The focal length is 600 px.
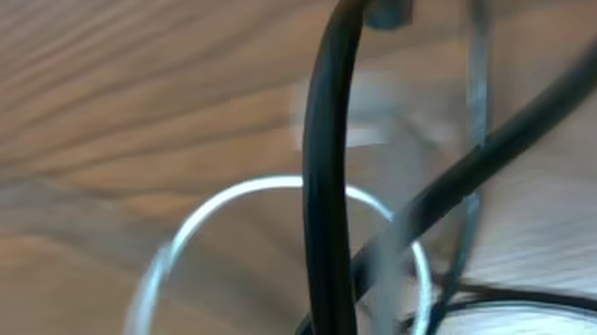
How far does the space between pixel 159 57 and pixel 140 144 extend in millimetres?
40

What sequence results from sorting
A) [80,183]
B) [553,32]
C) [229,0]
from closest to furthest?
[553,32] < [229,0] < [80,183]

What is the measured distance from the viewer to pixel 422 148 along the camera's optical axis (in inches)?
8.14

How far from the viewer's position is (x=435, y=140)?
20.4cm

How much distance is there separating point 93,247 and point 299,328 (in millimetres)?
119

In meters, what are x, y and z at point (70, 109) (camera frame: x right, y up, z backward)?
(-0.106, 0.026, -0.291)

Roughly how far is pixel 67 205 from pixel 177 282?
0.074 meters

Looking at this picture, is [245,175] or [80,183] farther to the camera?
[80,183]

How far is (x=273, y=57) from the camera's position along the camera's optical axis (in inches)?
9.12

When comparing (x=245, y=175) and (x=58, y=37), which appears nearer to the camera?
(x=245, y=175)

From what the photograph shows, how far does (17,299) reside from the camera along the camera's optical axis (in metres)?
0.338

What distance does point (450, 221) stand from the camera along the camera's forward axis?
0.206 metres

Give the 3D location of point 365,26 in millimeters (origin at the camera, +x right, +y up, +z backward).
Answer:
(23, 48, -208)

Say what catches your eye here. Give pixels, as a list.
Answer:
- cables [332,186]

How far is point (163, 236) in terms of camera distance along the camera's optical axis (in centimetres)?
27.5

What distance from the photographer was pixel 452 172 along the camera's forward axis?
199mm

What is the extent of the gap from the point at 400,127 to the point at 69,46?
16.3 cm

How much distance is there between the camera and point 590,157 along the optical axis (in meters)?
0.179
